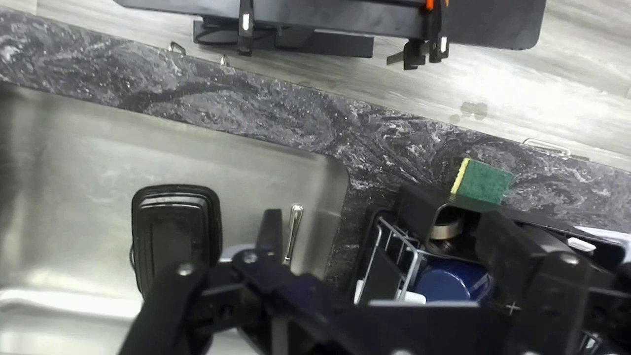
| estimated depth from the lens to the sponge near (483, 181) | 562 millimeters |
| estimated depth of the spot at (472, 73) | 1467 millimeters |
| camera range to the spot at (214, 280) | 112 millimeters |
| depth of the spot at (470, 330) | 87 millimeters |
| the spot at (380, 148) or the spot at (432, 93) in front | The spot at (380, 148) |
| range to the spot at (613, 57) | 1566 millimeters |
